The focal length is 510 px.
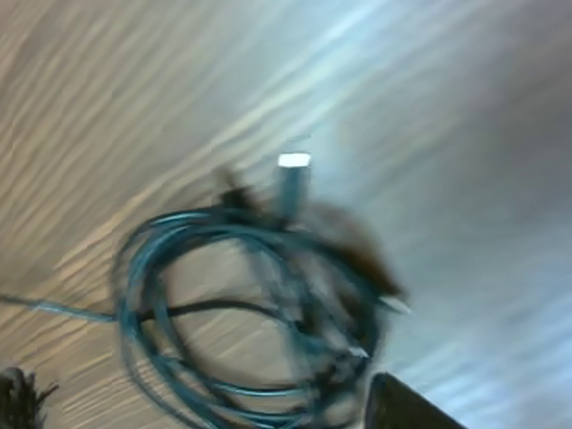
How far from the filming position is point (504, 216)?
258mm

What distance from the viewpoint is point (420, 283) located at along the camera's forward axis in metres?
0.28

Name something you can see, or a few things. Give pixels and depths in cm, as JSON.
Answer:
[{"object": "coil", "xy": [320, 292], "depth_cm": 29.1}]

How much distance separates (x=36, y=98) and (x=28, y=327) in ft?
0.57

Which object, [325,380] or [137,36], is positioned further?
[325,380]

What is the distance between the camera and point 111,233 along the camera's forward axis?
315 millimetres

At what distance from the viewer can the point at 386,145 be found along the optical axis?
0.26 m

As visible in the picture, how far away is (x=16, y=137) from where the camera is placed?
311mm

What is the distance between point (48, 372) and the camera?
366 millimetres

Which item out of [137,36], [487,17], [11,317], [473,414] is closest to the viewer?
[487,17]

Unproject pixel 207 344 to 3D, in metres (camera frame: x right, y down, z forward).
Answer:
(-0.051, 0.084, 0.322)

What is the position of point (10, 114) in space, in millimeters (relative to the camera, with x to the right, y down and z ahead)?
(-181, -66, 307)

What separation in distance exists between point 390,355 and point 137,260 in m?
0.16

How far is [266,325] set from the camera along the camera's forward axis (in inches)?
12.08

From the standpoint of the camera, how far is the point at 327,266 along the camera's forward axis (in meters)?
0.29

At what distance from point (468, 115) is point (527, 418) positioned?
0.16m

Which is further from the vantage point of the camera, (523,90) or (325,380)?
(325,380)

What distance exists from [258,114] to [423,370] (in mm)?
167
